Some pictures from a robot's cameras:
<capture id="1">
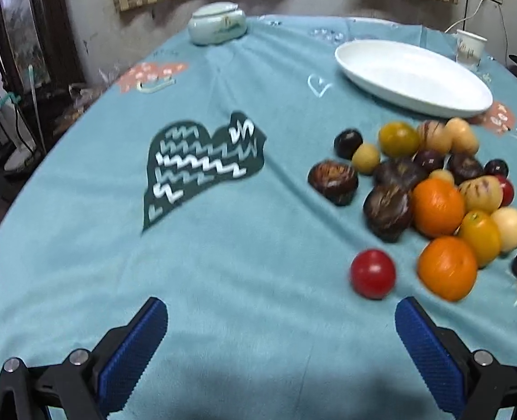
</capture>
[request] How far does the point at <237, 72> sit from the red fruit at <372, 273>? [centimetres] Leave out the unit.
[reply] 37.4
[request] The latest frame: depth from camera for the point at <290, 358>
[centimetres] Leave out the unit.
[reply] 14.3
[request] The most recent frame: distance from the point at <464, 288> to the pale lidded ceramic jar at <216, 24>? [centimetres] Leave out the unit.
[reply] 62.5
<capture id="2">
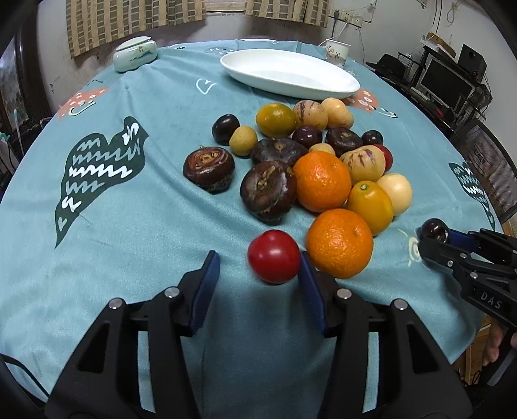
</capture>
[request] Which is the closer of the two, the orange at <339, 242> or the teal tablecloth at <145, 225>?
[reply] orange
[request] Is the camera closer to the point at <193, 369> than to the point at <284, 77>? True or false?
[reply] true
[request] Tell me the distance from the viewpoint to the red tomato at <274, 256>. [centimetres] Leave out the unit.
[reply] 10.0
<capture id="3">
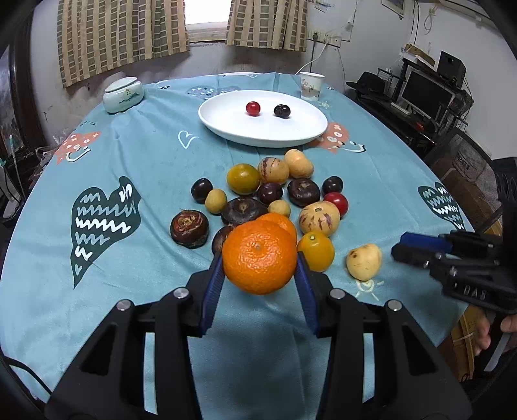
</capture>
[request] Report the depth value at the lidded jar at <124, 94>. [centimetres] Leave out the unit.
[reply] 39.9
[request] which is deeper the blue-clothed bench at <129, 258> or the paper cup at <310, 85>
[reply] paper cup
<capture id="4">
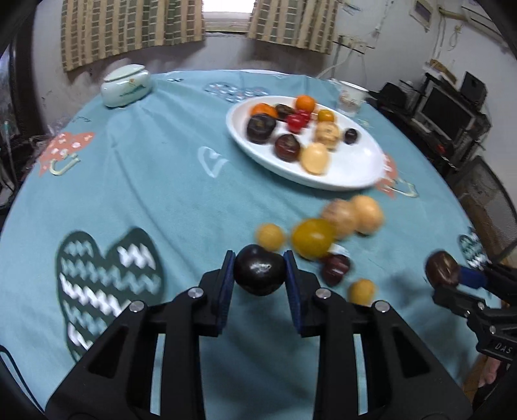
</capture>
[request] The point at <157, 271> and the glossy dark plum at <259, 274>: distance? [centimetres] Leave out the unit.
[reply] 10.1
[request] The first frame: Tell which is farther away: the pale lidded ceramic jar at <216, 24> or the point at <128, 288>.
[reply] pale lidded ceramic jar at <216, 24>
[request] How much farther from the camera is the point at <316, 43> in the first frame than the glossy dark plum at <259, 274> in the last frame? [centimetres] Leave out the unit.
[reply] 37.8
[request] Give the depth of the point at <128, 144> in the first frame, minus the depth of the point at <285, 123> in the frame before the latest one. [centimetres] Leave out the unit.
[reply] -7.5
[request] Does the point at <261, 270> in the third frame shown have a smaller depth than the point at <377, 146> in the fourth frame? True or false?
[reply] true
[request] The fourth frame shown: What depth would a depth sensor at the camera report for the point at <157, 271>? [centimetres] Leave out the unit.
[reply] 15.0
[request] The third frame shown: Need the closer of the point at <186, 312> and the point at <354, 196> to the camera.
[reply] point at <186, 312>
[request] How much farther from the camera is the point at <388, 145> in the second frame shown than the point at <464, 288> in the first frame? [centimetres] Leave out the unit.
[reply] 8.3
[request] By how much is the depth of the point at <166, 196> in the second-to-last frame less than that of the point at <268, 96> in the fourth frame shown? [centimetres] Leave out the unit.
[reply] 10.4
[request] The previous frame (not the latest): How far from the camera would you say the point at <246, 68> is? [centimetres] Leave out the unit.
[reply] 102.2
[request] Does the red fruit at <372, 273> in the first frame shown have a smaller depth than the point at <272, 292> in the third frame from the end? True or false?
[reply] false
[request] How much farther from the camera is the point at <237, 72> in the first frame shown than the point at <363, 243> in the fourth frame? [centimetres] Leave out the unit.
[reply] 20.6
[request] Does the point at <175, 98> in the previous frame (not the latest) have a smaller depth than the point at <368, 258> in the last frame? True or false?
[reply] false
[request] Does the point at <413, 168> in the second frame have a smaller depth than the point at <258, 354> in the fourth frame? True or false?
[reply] false
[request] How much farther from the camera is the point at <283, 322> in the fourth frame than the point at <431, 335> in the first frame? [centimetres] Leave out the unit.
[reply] 6.8
